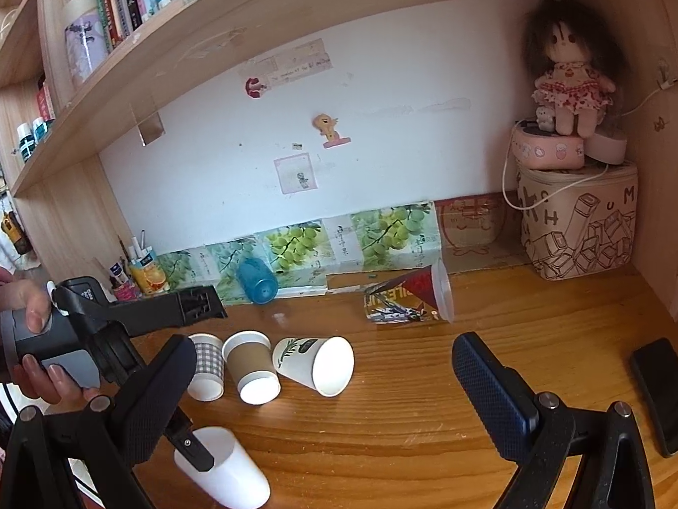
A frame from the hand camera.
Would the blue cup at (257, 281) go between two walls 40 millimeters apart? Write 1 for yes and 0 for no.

0

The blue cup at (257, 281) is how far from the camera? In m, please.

0.560 meters

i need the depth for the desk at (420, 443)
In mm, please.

253 millimeters

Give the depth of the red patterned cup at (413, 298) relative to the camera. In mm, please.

371 millimeters

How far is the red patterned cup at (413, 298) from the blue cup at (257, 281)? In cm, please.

30.3 centimeters

